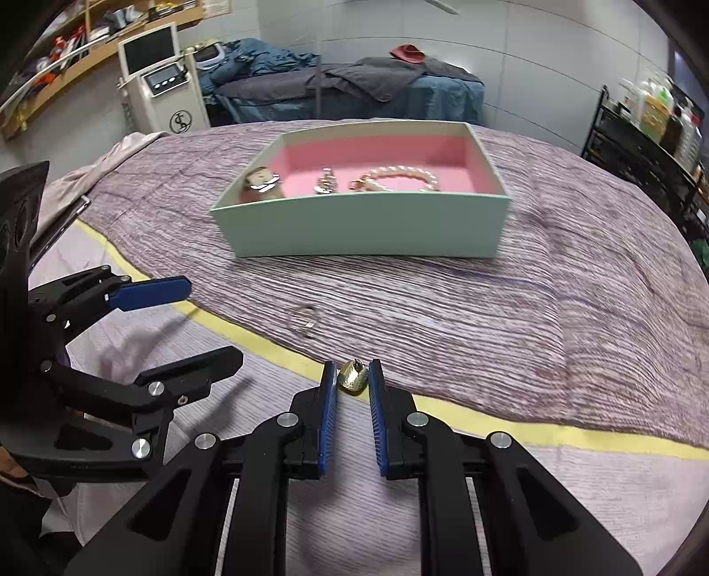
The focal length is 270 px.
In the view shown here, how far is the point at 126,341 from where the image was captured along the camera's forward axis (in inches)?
6.19

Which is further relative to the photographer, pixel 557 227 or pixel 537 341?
pixel 557 227

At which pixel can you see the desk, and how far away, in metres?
[576, 310], 0.127 metres

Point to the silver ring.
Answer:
(305, 320)

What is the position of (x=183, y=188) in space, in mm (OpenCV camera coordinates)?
(-235, -151, 298)

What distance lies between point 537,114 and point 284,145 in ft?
3.94

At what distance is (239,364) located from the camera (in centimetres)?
12.0

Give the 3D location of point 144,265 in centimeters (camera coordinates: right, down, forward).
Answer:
(-21.6, -3.4, 21.7)

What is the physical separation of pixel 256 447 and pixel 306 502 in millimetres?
53

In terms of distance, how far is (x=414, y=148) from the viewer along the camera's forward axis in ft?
0.80

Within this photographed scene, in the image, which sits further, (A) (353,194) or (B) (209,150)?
(B) (209,150)

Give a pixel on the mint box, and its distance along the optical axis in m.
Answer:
(368, 226), 0.162 m

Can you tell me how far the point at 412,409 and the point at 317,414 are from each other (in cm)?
3.2

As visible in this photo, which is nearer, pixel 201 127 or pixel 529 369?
pixel 529 369

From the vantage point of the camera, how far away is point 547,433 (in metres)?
0.09

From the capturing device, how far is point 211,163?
335 mm

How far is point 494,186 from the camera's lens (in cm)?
15.1

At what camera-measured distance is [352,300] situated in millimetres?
161

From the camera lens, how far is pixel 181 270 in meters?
0.20

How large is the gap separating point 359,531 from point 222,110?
2028 millimetres

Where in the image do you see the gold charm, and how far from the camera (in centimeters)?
[353, 378], 12.6 centimeters
